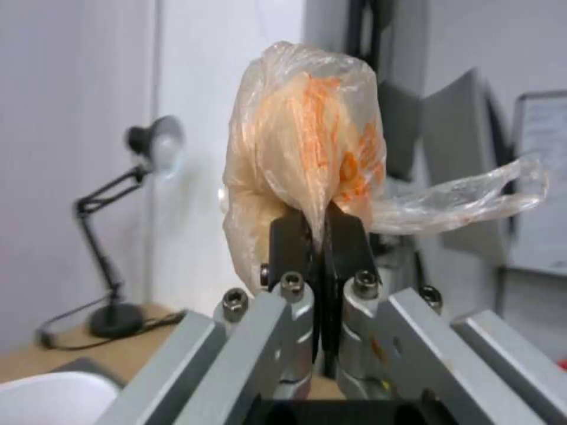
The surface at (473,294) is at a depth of 240 cm.
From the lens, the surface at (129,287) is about 101 cm away.
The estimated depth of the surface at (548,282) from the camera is 215 cm.
